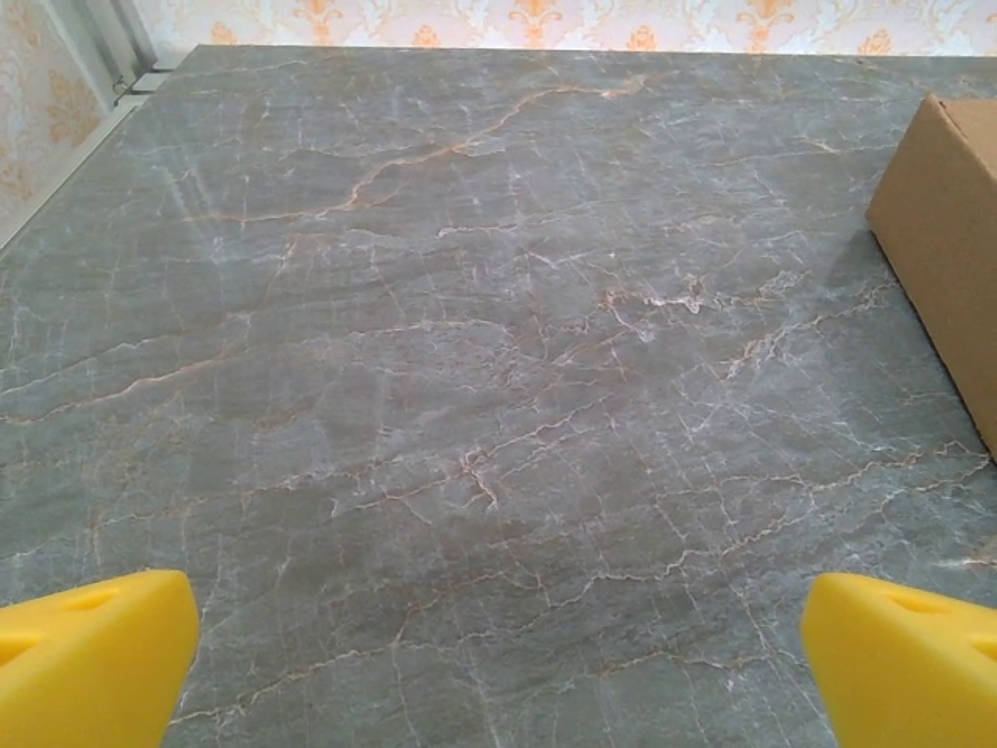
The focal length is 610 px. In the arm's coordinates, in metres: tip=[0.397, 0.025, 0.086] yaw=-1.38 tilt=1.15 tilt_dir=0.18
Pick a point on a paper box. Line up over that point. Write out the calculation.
Paper box: at (947, 232)
Spot straight below the gripper: (501, 710)
Error right in the image ≈ 0.159 m
Error up in the image ≈ 0.142 m
Image right, in the arm's axes = (cos(yaw), sin(yaw)) = (cos(-1.38), sin(-1.38)) = (0.190, -0.982)
Image up, in the arm's axes = (-sin(yaw), cos(yaw)) = (0.982, 0.190)
Move = error right · image right + error up · image up = 0.159 · (0.190, -0.982) + 0.142 · (0.982, 0.190) = (0.170, -0.129) m
Goal = tip + move = (0.397, 0.025) + (0.170, -0.129) = (0.567, -0.104) m
Length of the move = √(0.170² + (-0.129)²) = 0.213 m
Lined up before the move (within 0.02 m)? 0.213 ≥ 0.02, so no
